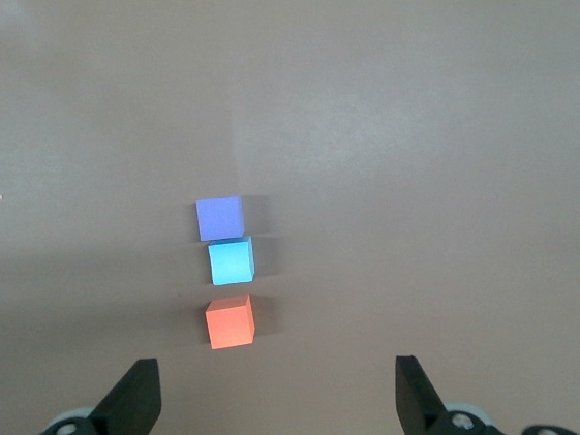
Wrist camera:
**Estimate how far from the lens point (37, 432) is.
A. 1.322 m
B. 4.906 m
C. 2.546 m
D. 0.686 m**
D

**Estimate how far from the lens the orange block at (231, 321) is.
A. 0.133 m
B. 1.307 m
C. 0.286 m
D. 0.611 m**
D

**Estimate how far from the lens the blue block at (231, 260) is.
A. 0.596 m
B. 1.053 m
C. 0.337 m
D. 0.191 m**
A

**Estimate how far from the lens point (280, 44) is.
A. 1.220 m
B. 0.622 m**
B

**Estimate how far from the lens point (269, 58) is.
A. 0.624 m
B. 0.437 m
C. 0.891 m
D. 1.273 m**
A

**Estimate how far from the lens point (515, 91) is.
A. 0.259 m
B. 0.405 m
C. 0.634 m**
C

